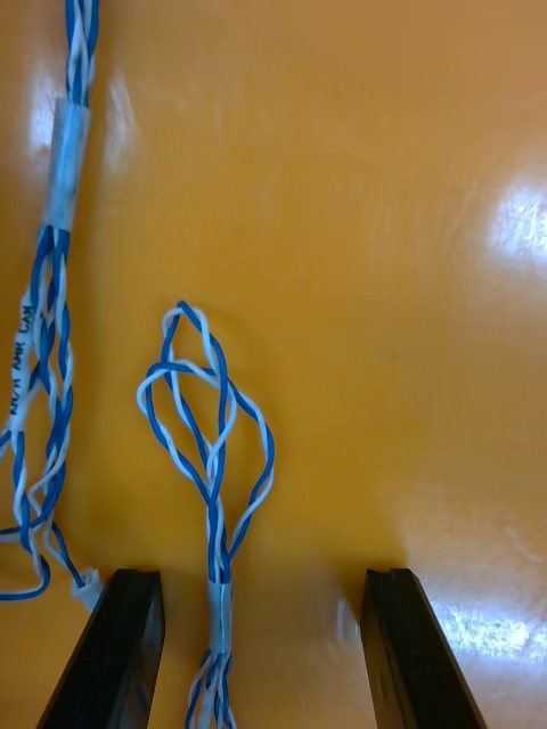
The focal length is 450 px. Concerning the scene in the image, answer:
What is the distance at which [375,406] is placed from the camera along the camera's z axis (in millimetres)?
89

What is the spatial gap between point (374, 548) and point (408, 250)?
6.3cm

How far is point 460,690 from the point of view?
0.072 m

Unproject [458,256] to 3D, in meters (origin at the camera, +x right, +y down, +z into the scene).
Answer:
(0.036, -0.020, 0.082)

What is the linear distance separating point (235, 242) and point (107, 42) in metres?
0.038

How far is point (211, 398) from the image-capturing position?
88mm

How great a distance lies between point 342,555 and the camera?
0.098 meters

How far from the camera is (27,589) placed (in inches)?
3.85

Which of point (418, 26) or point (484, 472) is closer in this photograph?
point (418, 26)

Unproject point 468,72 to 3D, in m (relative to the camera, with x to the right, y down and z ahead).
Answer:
(0.034, -0.049, 0.074)

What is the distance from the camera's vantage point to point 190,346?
8.6cm

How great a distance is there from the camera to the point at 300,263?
0.082 metres

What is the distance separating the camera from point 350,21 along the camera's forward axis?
0.238 ft

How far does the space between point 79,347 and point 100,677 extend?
58 millimetres

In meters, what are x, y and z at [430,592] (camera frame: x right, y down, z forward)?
(0.038, 0.052, 0.101)

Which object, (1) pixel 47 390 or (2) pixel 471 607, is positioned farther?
(2) pixel 471 607

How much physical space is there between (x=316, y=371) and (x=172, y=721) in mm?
97

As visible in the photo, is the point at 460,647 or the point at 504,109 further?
the point at 460,647

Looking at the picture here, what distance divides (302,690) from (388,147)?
0.401ft

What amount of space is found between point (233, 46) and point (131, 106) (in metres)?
0.020

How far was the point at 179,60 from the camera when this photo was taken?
7.4 centimetres
